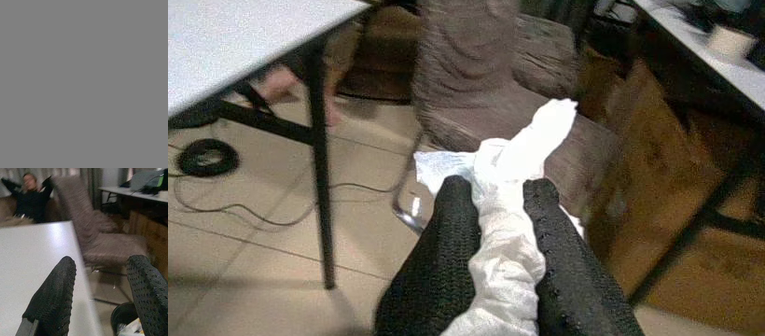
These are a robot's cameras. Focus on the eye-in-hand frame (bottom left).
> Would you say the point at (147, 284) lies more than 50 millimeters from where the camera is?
yes
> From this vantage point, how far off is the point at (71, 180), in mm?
~910 millimeters
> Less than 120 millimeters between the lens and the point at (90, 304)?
no
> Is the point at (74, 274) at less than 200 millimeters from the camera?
yes
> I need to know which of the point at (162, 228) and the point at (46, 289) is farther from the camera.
the point at (162, 228)
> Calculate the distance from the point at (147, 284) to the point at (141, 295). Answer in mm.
~10 millimeters
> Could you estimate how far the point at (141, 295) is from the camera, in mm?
~75 millimeters
